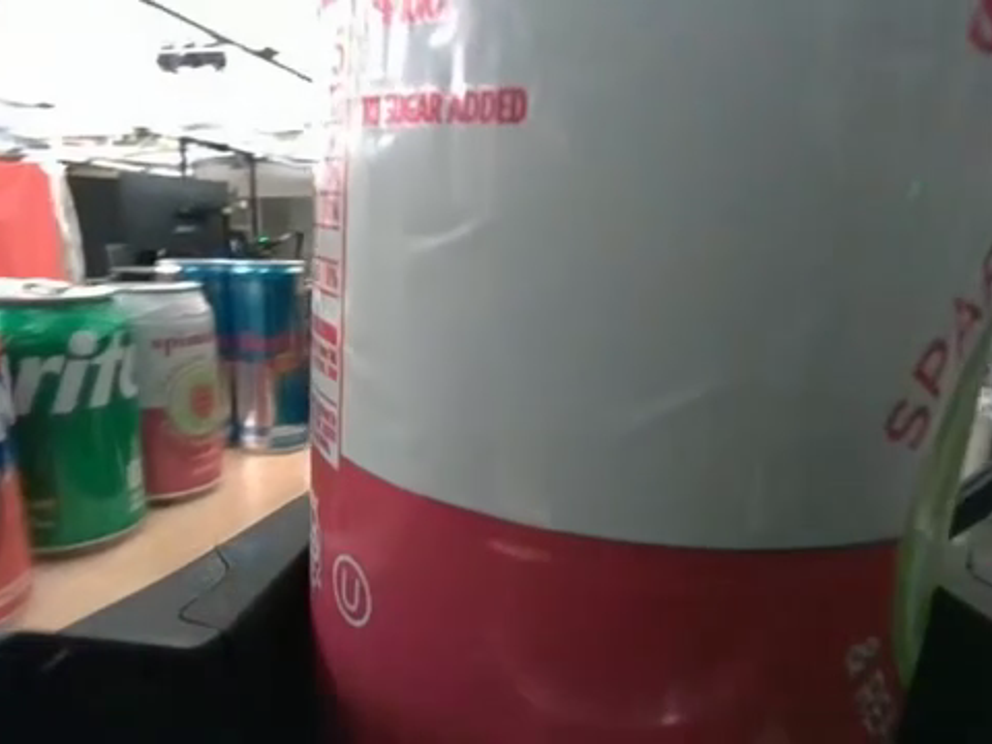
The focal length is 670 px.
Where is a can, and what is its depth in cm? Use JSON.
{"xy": [670, 311], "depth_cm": 4.9}
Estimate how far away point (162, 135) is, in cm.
446.5
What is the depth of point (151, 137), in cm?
445.4
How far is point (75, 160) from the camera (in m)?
4.46
